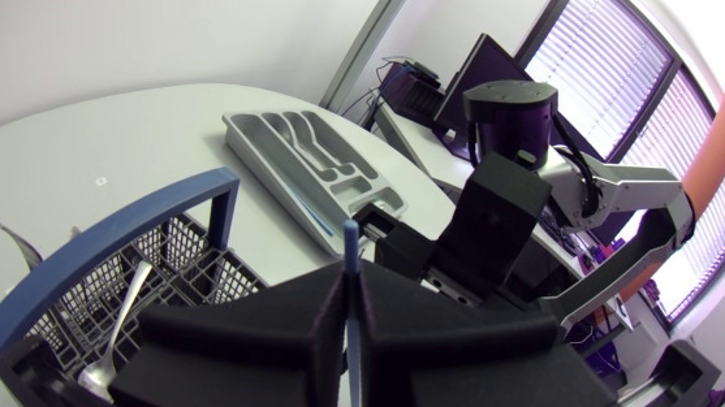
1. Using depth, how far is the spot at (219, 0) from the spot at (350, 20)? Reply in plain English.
My estimate is 68 centimeters.
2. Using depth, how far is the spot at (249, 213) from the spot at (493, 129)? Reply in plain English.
My estimate is 39 centimeters.
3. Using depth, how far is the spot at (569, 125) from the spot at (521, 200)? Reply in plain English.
My estimate is 173 centimeters.
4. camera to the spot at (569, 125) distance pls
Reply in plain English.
The camera is 136 centimeters from the spot at (569, 125).
